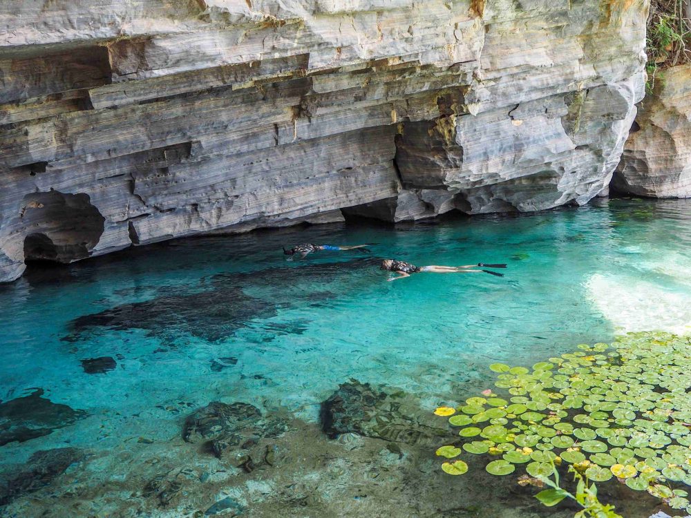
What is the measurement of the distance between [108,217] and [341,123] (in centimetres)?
410

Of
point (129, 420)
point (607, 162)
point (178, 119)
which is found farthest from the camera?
point (607, 162)

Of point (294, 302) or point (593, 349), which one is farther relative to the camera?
point (294, 302)

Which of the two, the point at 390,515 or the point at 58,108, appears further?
the point at 58,108

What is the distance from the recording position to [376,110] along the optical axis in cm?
1035

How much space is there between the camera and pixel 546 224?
13.0 metres

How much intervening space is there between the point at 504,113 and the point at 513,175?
1.49m

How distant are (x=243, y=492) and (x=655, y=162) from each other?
13.5 metres

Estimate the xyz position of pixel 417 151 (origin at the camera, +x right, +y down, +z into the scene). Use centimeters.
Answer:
(135, -203, 1152)

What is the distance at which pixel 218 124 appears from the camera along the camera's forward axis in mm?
8805

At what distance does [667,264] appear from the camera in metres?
9.66

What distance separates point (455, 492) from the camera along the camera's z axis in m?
4.33

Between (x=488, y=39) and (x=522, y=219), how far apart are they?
4.88 m

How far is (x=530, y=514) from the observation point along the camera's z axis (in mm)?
4090

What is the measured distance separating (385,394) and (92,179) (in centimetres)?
589

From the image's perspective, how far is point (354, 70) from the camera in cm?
815

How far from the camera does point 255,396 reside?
595 cm

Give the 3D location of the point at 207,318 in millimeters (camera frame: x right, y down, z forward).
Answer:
(-1843, 790, 8156)

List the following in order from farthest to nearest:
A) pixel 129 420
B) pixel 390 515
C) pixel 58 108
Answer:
pixel 58 108, pixel 129 420, pixel 390 515

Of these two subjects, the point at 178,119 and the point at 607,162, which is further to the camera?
the point at 607,162

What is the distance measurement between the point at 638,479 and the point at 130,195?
8.39 m

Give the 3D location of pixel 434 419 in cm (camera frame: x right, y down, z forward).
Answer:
(76, 138, 525)

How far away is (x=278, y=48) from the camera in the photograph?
269 inches
